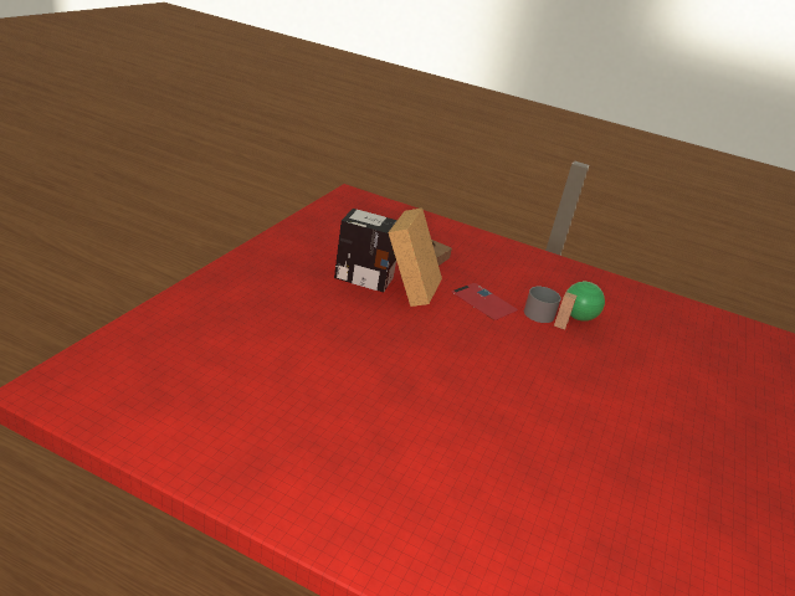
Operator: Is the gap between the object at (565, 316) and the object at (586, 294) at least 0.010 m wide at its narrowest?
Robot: no
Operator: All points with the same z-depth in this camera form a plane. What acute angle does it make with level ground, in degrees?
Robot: around 59 deg
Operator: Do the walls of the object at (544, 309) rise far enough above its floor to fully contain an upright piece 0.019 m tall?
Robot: yes
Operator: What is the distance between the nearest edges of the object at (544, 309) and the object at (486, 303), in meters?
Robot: around 0.009 m
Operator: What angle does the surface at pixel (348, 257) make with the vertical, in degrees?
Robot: around 0 deg
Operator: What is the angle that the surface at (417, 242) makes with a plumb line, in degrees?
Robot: around 25 deg
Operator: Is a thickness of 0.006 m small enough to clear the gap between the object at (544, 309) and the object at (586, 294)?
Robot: yes
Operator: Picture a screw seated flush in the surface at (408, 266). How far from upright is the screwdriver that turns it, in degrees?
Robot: around 90 deg
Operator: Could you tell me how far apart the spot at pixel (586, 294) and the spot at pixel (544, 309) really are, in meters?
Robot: around 0.062 m
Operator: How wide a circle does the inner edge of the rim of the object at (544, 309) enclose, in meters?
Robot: around 0.043 m
